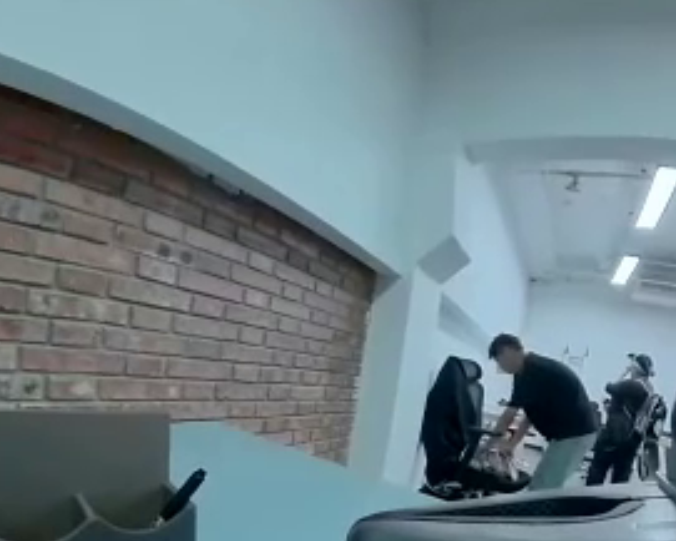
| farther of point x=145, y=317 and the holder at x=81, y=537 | point x=145, y=317 |
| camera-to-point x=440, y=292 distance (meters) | 2.00 |
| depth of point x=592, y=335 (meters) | 4.77 |
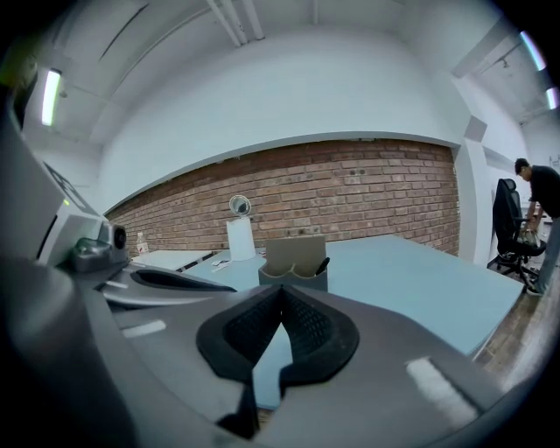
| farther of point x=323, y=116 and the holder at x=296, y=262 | point x=323, y=116 |
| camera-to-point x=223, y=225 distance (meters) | 0.92 |
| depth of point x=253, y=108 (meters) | 0.68 |
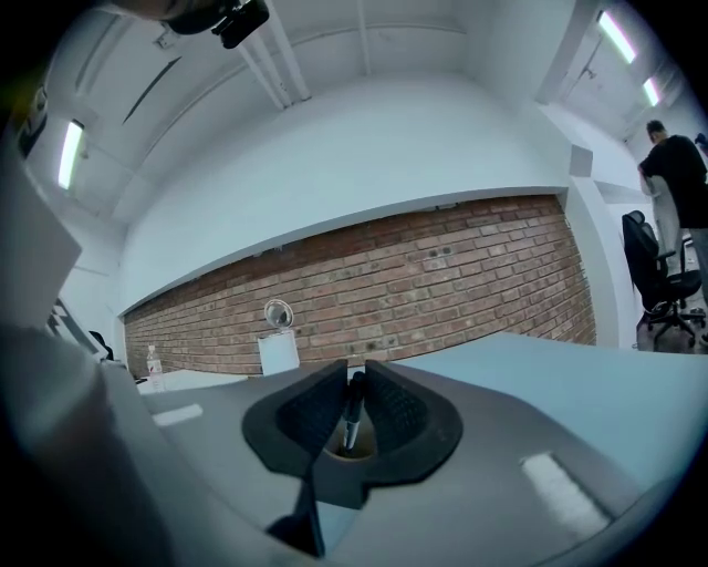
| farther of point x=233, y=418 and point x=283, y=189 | point x=283, y=189 |
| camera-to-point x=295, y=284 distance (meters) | 0.80 |
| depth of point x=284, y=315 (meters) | 0.66 |
